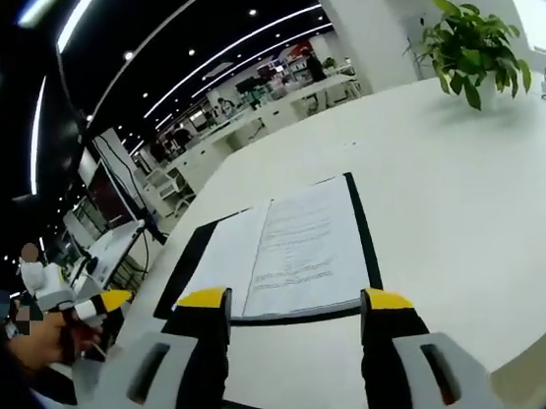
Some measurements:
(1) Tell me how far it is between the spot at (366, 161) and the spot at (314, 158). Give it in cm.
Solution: 18.4 cm
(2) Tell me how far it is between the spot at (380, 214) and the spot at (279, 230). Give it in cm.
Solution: 18.7 cm
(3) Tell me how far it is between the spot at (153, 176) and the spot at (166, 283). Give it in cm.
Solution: 319.2 cm
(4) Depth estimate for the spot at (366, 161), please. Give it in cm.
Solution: 44.7 cm
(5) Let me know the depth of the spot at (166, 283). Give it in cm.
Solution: 47.1 cm
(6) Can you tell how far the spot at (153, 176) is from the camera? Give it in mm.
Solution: 3070 mm
